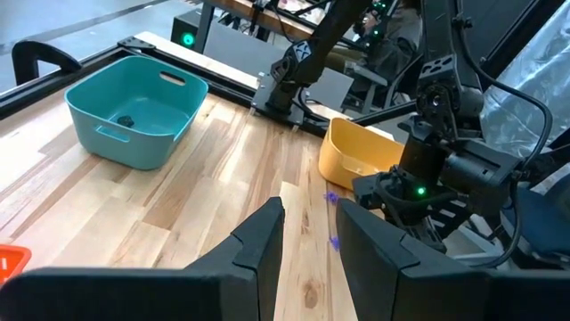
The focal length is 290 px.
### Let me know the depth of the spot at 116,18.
284.4 centimeters

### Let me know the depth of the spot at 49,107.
44.7 centimeters

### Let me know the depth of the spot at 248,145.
57.0 centimeters

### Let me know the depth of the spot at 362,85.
194.9 centimeters

